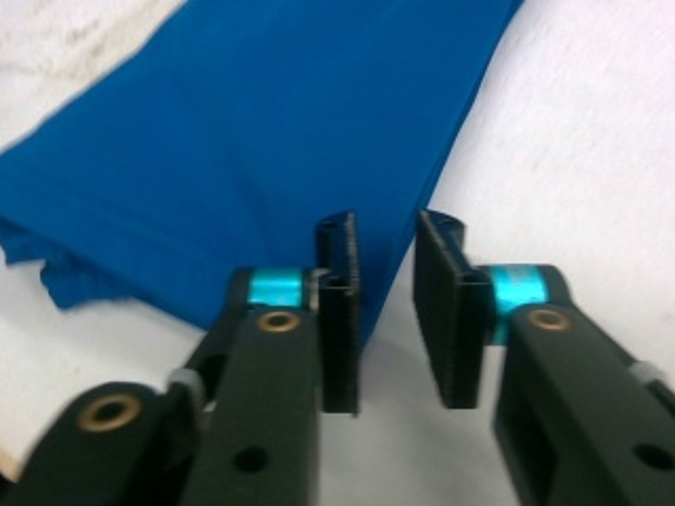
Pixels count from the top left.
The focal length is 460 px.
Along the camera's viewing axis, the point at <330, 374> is 8.1 cm out.
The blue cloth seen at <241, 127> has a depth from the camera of 16.8 cm.
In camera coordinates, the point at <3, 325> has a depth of 16.0 cm.
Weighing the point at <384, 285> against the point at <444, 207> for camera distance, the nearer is the point at <384, 285>.
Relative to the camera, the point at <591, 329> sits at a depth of 6.7 cm.
